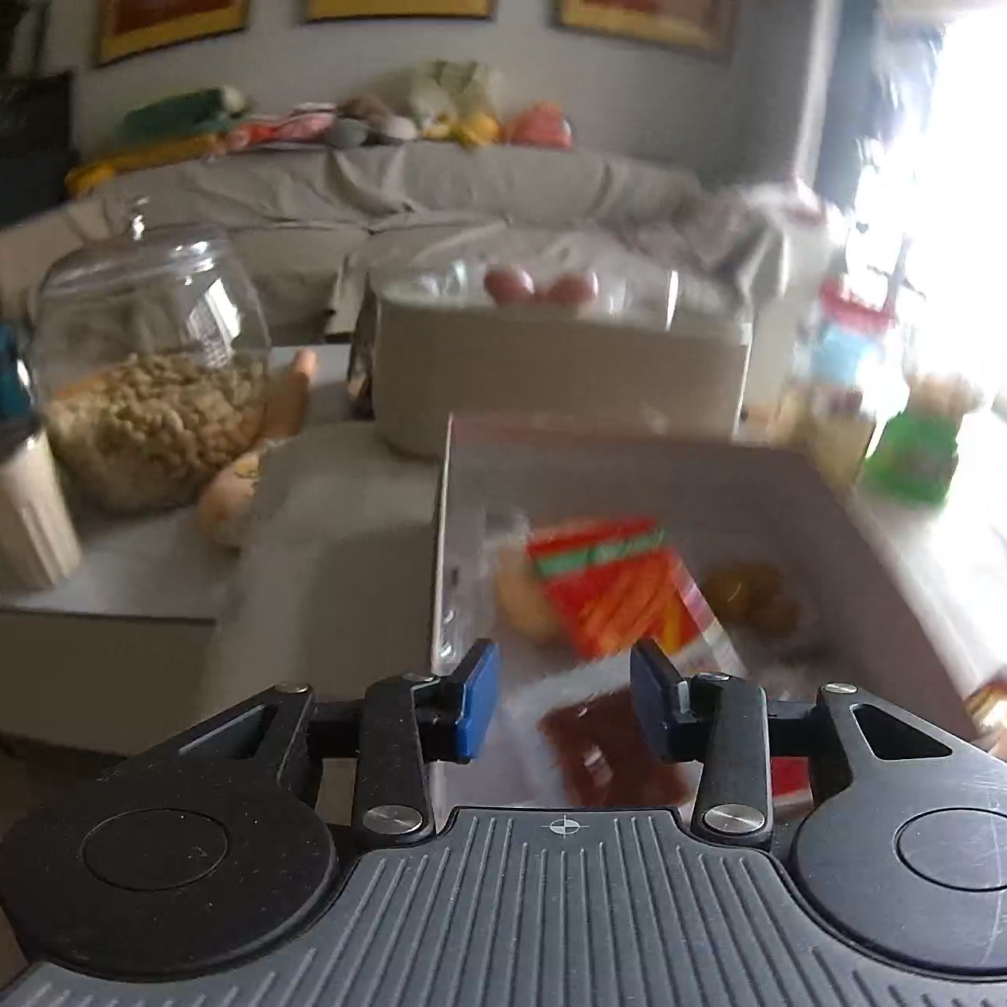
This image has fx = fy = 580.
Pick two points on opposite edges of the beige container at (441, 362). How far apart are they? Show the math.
Physical size: about 23.5 cm
Edge pixels: (373, 371), (741, 399)
Apparent size = sqrt((741 - 373)^2 + (399 - 371)^2) = 369 px
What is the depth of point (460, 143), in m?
1.62
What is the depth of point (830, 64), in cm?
138.1
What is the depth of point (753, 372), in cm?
163.6
